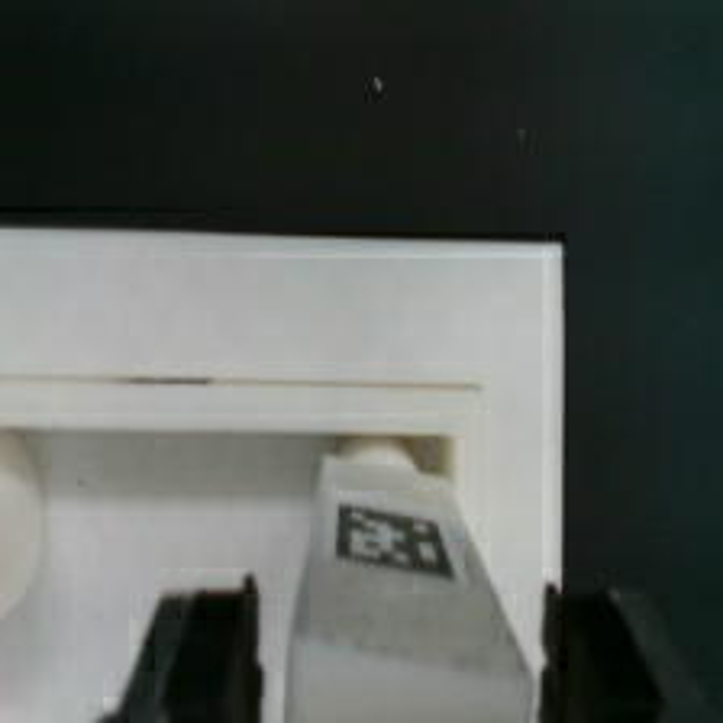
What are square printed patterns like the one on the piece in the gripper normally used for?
They are normally used to help a camera identify an object and track its position.
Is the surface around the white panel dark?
Yes, the surface around the white panel is dark.
Estimate how far from the lens point (208,463) is. Answer in millimetres. Answer in JSON.
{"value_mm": 152}
please estimate depth for the point near (14,534)
Answer in millimetres. Answer in JSON.
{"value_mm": 140}
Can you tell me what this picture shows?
A close-up view shows a pale piece with a square printed marker between two dark gripper fingers, above a white panel with a raised border on a dark surface.
Report the depth value at point (121,214). Answer in millimetres. Answer in JSON.
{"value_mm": 153}
